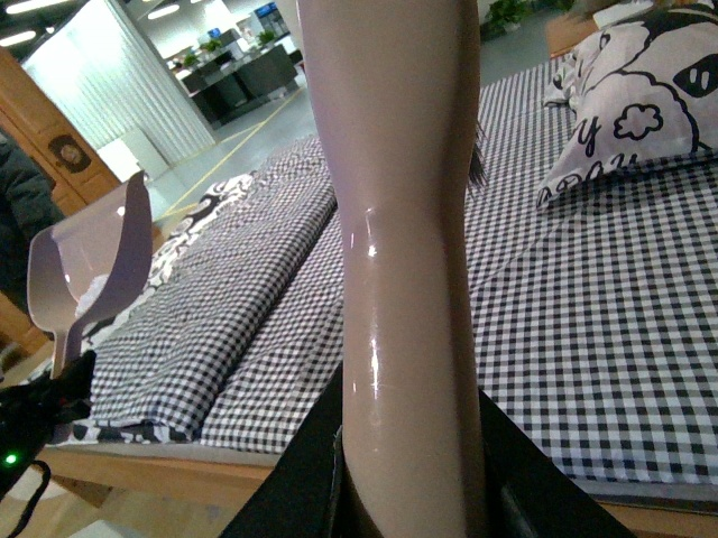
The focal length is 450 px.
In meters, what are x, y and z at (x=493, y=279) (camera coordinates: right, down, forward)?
(0.240, 0.010, 0.803)

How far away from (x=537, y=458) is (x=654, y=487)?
1.778 feet

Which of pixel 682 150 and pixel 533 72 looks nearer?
pixel 682 150

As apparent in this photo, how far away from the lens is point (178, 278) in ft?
4.418

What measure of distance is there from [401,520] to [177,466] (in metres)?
1.022

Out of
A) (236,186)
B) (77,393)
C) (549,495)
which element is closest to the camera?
(549,495)

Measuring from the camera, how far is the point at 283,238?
122.1 cm

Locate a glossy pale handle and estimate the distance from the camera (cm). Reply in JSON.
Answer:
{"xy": [404, 281], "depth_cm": 7.4}

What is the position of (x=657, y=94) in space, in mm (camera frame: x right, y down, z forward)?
(498, -300, 737)

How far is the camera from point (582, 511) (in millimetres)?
60

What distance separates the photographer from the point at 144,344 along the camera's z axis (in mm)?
1119

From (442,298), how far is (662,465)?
21.22 inches

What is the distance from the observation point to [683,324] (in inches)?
22.20

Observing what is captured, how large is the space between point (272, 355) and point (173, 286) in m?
0.560

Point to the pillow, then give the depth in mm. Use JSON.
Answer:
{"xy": [634, 101], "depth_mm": 755}

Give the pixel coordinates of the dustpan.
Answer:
(91,270)

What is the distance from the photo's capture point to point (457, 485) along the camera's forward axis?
0.066 meters

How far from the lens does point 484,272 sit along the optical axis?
827mm

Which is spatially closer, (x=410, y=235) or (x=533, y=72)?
(x=410, y=235)

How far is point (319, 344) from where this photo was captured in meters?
0.887
